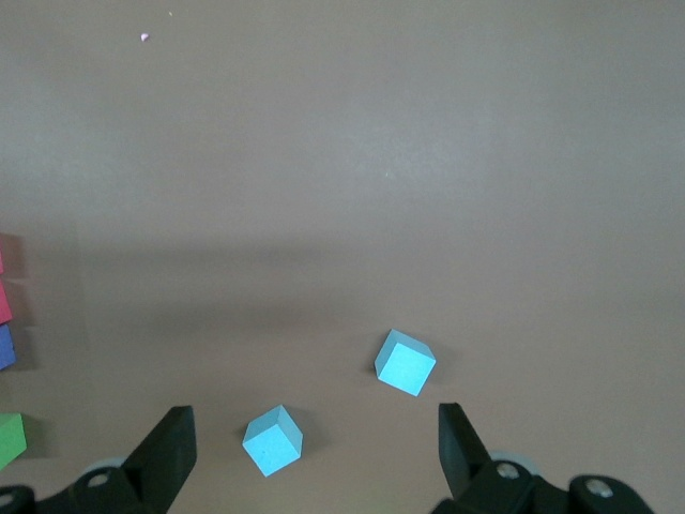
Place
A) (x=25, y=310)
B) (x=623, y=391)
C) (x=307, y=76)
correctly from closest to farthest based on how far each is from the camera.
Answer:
(x=307, y=76)
(x=25, y=310)
(x=623, y=391)

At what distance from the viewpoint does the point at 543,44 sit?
55.3 centimetres

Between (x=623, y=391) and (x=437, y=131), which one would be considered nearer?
(x=437, y=131)

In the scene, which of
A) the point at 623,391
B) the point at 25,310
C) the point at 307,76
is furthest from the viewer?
the point at 623,391

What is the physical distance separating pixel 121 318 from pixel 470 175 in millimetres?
543

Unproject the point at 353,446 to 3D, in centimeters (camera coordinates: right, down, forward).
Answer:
(1.4, 29.1, 64.1)

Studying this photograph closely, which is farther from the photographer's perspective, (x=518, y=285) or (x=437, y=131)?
(x=518, y=285)

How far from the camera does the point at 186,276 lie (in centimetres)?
59.3

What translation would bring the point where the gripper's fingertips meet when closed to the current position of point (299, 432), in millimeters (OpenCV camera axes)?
(-58, 202, 460)

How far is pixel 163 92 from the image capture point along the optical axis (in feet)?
1.82

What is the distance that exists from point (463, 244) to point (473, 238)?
0.054 ft

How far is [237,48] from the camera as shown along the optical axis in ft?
1.79

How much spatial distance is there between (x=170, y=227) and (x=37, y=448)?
407mm

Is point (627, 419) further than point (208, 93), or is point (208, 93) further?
point (627, 419)

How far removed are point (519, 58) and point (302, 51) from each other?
293mm

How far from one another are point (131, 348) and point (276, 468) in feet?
0.90

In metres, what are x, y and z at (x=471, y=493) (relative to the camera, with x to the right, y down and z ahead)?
(0.030, 0.055, 0.096)

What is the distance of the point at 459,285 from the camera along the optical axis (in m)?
0.60

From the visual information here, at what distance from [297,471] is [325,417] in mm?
104

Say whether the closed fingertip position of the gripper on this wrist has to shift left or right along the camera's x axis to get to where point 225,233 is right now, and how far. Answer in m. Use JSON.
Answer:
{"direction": "left", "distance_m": 0.158}

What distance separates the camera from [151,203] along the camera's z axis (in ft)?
1.89

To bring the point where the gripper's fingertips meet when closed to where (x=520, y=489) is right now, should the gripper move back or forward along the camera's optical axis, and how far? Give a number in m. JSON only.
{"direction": "back", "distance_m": 0.067}

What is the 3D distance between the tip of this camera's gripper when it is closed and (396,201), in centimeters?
44.9

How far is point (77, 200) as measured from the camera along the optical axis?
1.881 feet

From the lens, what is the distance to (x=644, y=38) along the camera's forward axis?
0.55m

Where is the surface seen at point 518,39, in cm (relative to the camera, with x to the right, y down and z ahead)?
(23.3, -29.5, 55.2)

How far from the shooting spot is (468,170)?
0.58 metres
